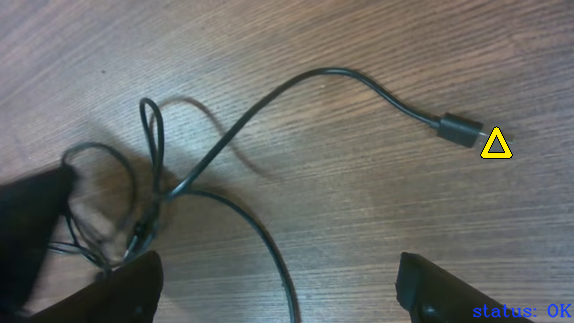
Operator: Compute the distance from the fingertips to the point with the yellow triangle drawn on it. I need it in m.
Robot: 0.116
